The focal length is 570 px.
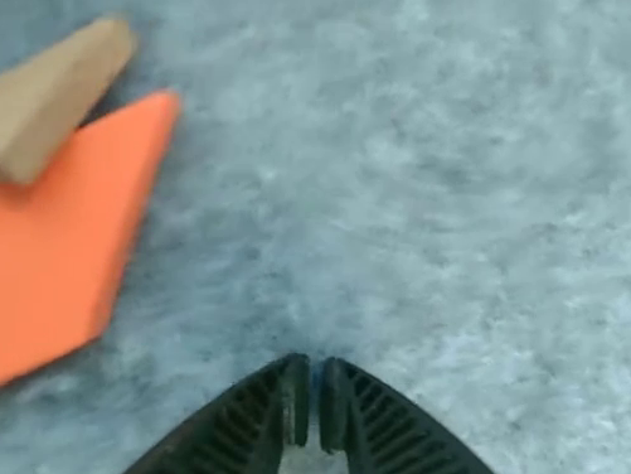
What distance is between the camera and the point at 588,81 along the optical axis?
0.108m

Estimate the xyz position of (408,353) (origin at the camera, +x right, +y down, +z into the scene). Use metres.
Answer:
(0.019, 0.024, 0.113)

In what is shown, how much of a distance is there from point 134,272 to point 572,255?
0.087m

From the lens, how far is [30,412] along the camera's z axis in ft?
0.380

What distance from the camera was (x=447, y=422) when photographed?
0.115 meters

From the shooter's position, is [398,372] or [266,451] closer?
[266,451]

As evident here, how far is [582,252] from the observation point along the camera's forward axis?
0.364ft

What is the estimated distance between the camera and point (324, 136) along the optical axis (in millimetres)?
110

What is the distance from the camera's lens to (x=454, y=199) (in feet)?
0.362

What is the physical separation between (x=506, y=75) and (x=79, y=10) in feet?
0.262

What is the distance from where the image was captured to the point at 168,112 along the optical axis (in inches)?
4.11

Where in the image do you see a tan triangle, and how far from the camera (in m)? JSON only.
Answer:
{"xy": [27, 104], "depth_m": 0.096}

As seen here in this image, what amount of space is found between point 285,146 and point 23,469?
0.274 feet

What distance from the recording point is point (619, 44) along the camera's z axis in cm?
10.7

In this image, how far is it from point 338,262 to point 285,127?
2.8 centimetres

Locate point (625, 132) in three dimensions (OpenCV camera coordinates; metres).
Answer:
(0.060, -0.020, 0.109)

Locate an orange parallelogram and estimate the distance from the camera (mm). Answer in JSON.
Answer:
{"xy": [52, 250], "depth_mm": 103}

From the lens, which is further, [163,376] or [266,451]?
[163,376]
